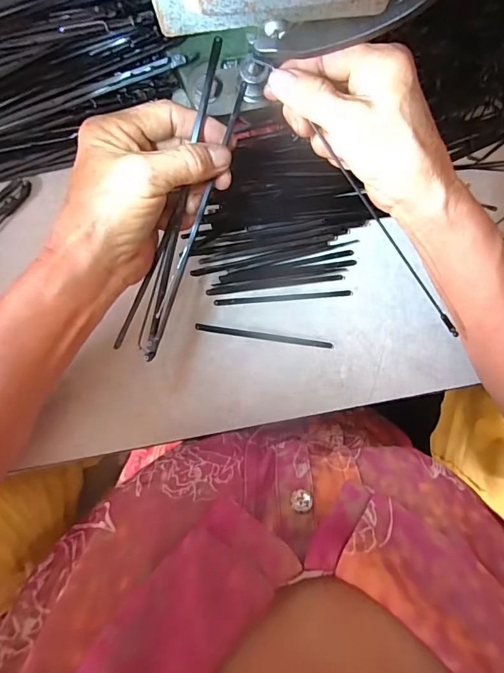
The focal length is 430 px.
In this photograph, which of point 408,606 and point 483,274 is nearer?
point 408,606

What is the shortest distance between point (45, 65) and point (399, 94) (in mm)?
220

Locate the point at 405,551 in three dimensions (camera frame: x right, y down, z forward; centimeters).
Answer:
(7.4, 10.1, 21.1)

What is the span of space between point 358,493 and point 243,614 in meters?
0.09

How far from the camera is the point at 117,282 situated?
23.4 centimetres

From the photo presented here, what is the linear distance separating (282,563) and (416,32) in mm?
347

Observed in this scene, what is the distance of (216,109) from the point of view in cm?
26.8

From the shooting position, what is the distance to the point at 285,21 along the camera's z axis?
0.16m

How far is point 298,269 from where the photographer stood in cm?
31.5

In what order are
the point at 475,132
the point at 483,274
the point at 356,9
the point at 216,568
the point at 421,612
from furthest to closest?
the point at 475,132 → the point at 483,274 → the point at 216,568 → the point at 421,612 → the point at 356,9

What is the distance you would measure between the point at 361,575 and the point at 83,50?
0.33 metres

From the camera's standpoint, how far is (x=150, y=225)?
0.22 meters

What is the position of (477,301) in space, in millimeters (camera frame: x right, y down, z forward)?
(133, -21, 244)

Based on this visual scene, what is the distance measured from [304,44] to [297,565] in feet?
0.85

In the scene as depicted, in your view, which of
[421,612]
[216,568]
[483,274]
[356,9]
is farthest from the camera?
[483,274]

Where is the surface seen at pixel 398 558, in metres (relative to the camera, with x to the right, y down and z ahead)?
(0.069, 0.103, 0.207)

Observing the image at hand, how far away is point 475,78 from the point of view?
29.4 centimetres

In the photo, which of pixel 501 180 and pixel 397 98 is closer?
pixel 397 98

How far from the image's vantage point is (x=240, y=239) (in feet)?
1.01

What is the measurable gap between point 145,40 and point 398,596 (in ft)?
1.11

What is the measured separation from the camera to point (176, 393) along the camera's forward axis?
318mm

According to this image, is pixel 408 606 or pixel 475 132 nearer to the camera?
pixel 408 606

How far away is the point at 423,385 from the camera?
0.32 metres
